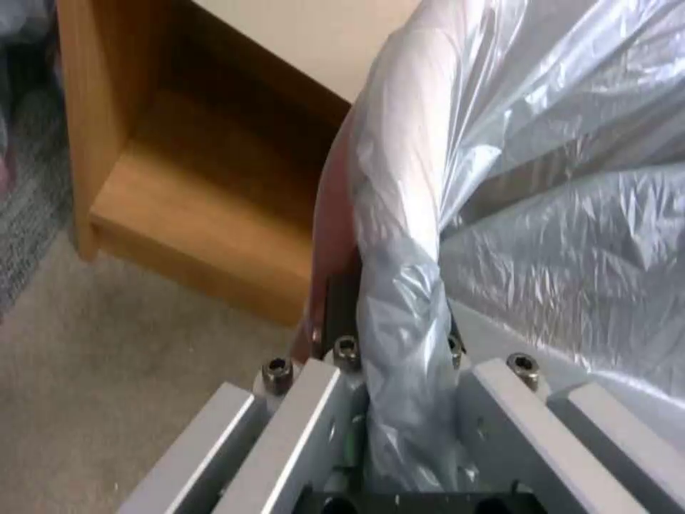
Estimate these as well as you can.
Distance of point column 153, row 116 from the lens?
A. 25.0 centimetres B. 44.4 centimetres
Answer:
B
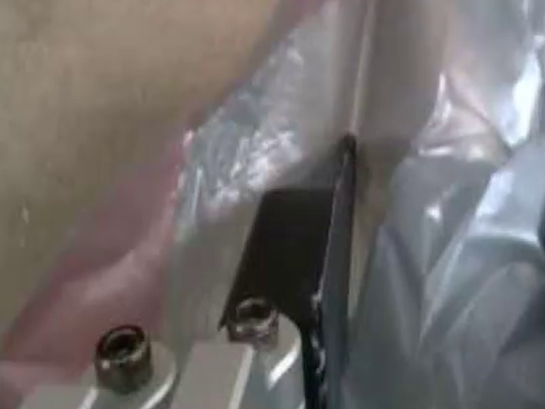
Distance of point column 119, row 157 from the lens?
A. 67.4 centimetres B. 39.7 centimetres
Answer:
B
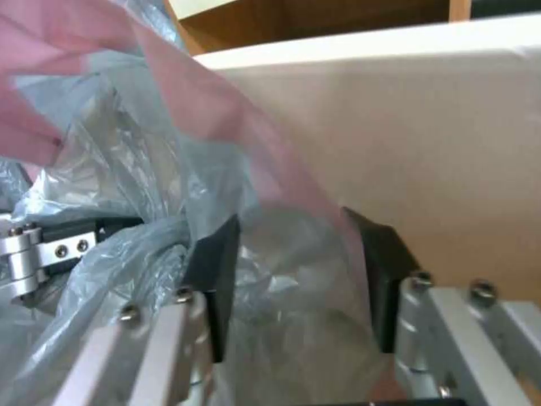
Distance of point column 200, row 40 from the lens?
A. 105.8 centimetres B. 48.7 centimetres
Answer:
B
